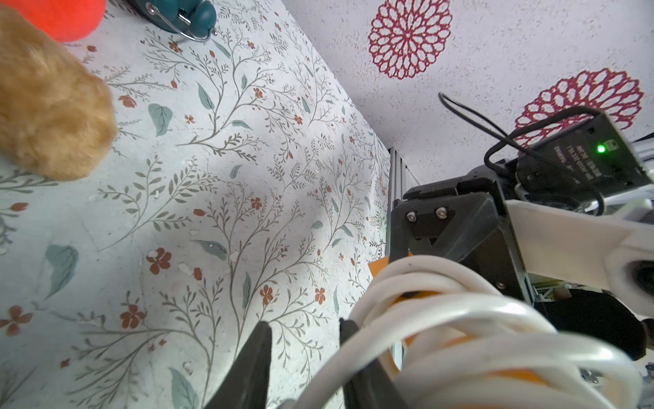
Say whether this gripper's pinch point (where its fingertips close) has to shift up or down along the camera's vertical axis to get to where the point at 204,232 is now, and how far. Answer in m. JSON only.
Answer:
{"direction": "up", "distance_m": 0.026}

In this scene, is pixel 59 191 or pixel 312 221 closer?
pixel 59 191

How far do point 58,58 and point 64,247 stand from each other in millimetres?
98

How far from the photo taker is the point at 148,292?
154 mm

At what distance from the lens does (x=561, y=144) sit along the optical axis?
0.174 meters

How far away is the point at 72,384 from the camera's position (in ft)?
0.389

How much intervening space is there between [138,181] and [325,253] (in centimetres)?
20.3

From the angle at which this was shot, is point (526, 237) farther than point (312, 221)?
No

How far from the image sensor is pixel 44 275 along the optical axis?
12.5 centimetres

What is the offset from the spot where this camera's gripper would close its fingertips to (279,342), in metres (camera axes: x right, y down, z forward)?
(-0.028, 0.066, 0.108)

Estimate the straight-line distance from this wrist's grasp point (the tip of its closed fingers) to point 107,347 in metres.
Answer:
0.126

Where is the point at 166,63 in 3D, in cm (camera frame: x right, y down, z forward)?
(-14.4, -13.0, 22.9)

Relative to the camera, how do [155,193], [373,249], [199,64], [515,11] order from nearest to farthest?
[155,193]
[199,64]
[373,249]
[515,11]

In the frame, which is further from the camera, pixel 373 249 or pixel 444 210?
pixel 373 249

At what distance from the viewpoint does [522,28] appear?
45.7 cm

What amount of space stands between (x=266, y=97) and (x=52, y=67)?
0.229 m

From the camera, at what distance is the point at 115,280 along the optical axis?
0.145 m

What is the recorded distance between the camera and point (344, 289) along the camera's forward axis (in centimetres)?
28.8

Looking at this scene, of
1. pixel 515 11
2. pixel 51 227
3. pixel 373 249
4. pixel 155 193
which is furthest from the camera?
pixel 515 11

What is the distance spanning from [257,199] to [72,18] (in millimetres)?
180

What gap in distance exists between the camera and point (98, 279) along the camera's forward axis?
0.457 ft

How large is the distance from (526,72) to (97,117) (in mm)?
723

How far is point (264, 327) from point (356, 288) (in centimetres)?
24.2

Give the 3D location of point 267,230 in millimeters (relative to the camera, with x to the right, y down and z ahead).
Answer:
(-46, 27, 240)

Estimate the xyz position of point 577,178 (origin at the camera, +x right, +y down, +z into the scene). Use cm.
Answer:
(19.8, -1.6, 17.0)

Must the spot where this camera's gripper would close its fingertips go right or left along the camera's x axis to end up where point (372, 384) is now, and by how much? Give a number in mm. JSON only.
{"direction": "right", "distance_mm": 17}

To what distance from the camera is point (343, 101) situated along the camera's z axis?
52.1 cm
